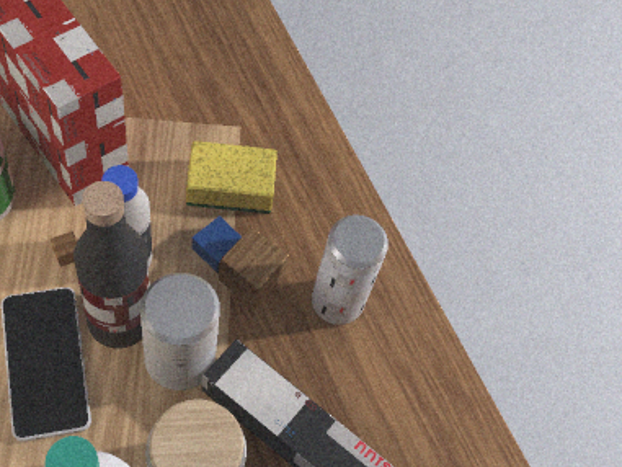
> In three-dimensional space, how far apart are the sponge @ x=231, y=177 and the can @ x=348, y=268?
19.2 centimetres
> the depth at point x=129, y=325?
88.1 centimetres
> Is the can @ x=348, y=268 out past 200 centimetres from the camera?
no
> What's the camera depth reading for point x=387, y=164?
203.9 centimetres
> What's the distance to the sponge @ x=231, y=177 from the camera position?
97.9 centimetres
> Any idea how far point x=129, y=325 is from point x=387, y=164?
122.4 centimetres
